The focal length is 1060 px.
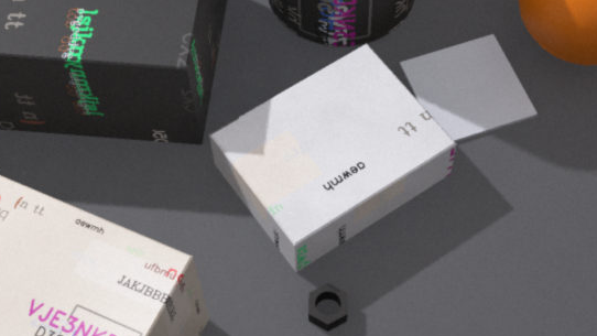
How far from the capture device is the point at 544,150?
0.481 meters

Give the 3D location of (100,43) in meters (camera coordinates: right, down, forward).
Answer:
(-0.082, -0.051, 0.441)

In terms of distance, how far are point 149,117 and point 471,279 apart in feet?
0.517

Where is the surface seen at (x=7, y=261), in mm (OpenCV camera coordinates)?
(-106, 34, 391)

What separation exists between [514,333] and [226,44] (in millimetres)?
195

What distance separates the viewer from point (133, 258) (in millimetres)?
390

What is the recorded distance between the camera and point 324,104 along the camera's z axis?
1.519ft

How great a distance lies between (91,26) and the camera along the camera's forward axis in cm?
44.5

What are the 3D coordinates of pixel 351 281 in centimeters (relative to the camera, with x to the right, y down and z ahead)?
(2.3, 4.8, 45.0)

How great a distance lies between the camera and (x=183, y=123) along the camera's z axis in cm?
47.1

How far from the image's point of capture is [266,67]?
19.97 inches

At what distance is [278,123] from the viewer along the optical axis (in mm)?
459

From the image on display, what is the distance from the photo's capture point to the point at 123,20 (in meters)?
0.447

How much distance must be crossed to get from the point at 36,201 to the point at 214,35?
5.22 inches

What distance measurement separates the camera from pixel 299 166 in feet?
1.468
